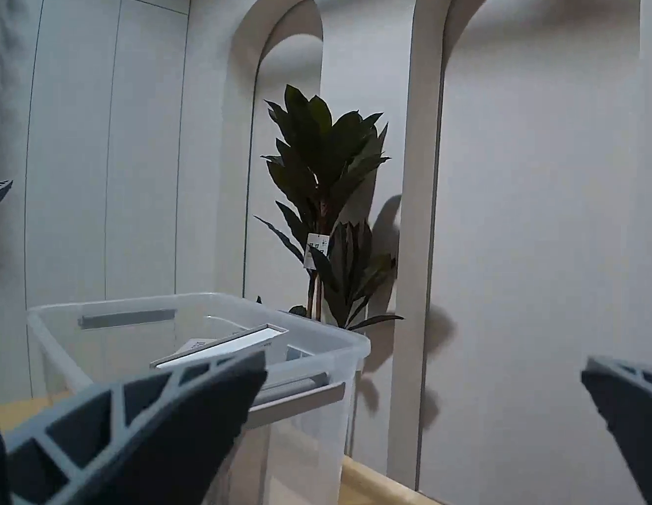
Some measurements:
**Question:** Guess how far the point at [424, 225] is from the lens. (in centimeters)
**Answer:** 178.5 centimeters.

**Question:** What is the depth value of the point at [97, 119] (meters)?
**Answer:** 2.573 meters.

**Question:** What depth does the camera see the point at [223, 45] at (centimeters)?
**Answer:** 256.0 centimeters.

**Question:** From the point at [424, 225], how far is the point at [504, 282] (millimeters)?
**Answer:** 374 millimeters.

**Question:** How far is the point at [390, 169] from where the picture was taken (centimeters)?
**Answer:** 172.7 centimeters.

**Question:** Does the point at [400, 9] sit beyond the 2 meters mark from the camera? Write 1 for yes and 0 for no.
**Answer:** 0

